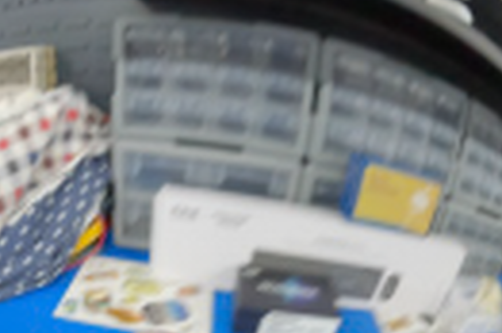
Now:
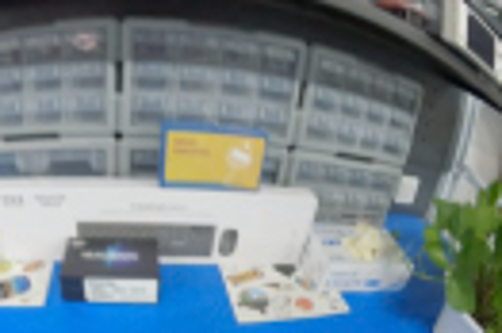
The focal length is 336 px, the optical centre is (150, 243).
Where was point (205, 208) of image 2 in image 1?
[380, 249]
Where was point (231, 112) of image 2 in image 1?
[407, 155]
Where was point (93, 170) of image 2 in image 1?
[271, 193]
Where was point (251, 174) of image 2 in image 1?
[424, 219]
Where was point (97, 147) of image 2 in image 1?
[281, 169]
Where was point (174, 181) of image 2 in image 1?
[360, 218]
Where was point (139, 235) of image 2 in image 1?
[313, 271]
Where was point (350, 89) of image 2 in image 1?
[493, 147]
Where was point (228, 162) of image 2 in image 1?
[409, 205]
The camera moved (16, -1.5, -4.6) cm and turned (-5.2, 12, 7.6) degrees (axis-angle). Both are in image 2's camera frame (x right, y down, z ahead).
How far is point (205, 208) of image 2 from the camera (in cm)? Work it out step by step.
In image 1: (380, 249)
Lens distortion: too large to triangulate
Depth ≈ 51.3 cm
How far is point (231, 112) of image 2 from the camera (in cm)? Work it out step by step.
In image 1: (407, 155)
Lens distortion: too large to triangulate
Depth ≈ 49.2 cm
